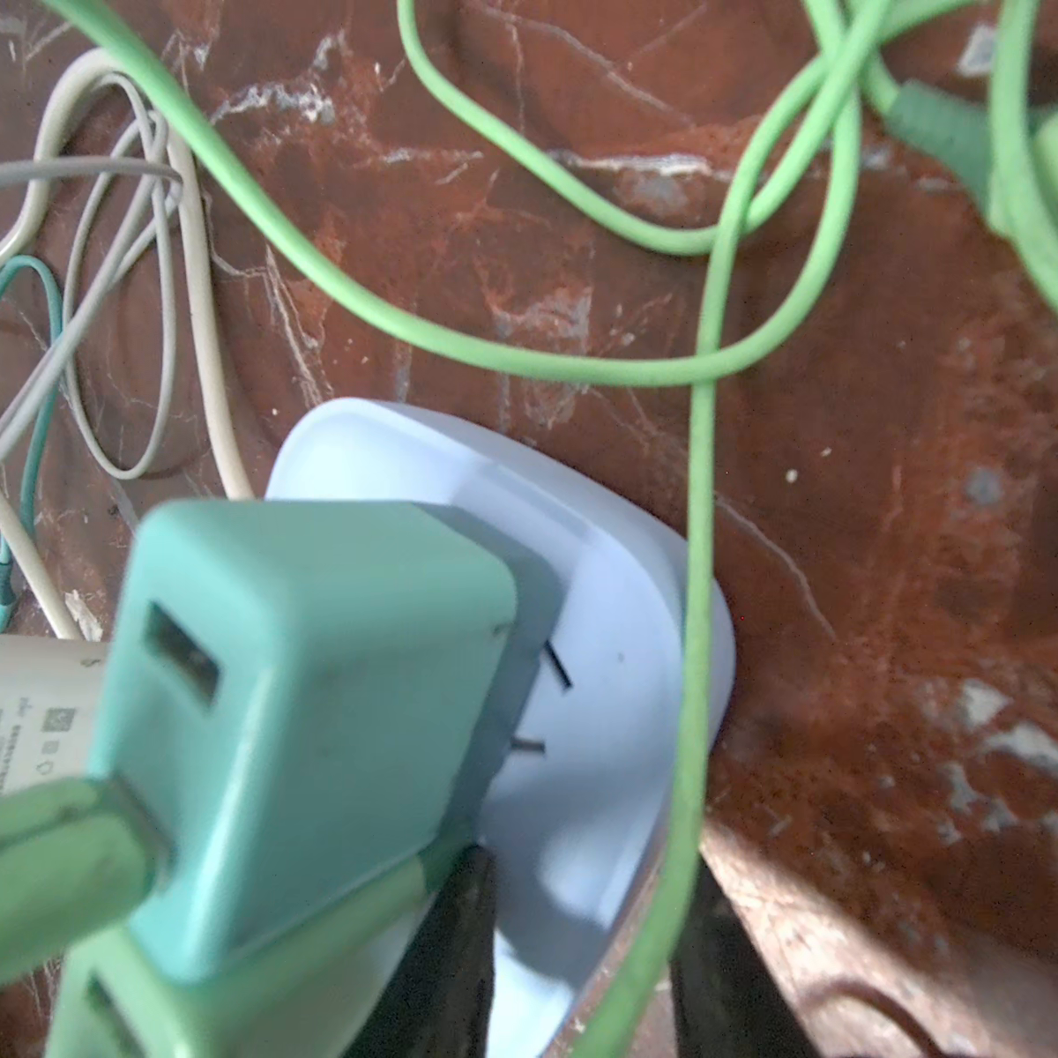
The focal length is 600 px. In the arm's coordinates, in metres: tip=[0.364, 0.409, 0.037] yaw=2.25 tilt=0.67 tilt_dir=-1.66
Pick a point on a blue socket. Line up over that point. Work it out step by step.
Blue socket: at (603, 596)
Spot straight below the gripper: (568, 872)
Offset right in the image ~ 0.010 m
Offset up in the image ~ 0.042 m
Image right, in the arm's axes = (cos(yaw), sin(yaw)) = (cos(2.25), sin(2.25)) = (-0.628, 0.778)
Image up, in the arm's axes = (-sin(yaw), cos(yaw)) = (-0.778, -0.628)
Move = offset right * image right + offset up * image up = 0.010 * (-0.628, 0.778) + 0.042 * (-0.778, -0.628) = (-0.039, -0.019) m
Target = tip + move = (0.364, 0.409) + (-0.039, -0.019) = (0.325, 0.390) m
Distance to move = sqrt((-0.039)**2 + (-0.019)**2) = 0.043 m
Already lined up (within 0.02 m)? 0.043 >= 0.02, so no
